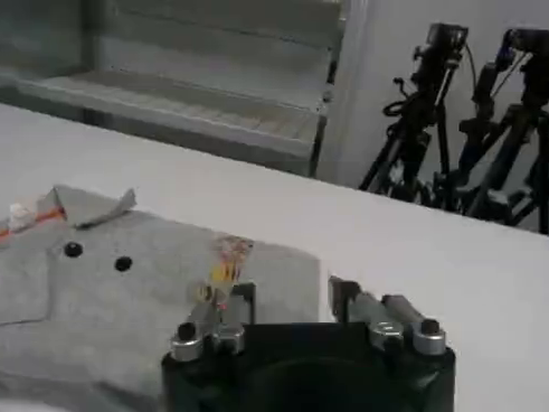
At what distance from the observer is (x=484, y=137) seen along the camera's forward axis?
37.69 inches

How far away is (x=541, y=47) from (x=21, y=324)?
1114mm

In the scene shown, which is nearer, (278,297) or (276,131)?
(278,297)

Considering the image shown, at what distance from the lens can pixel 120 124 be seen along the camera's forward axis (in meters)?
1.493

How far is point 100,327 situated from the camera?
0.839 ft

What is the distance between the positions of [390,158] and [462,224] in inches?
19.95

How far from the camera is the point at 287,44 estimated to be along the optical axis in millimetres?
1235

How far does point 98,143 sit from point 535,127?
1.039 metres

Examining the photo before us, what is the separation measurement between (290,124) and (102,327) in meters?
0.937

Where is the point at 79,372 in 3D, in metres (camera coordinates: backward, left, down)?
(-0.224, 0.117, 0.100)

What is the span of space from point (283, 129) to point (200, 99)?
33.5 cm

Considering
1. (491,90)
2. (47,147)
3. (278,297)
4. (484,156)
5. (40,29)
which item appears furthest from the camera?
(40,29)

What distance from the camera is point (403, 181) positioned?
963mm

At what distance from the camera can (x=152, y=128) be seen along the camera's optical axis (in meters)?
1.462

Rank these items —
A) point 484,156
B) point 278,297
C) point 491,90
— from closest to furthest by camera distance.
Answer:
point 278,297 → point 491,90 → point 484,156

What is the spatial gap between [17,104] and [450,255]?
1305 millimetres

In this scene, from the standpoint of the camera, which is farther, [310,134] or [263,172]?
[310,134]

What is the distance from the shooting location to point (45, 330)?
0.804 feet

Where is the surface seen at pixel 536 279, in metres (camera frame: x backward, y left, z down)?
(-0.417, -0.306, 0.085)

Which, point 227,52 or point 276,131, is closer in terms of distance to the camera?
point 276,131

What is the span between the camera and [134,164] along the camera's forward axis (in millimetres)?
546

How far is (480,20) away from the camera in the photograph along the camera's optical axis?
120.7 cm

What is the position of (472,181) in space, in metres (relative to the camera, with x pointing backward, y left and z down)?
(-1.034, -0.565, -0.068)
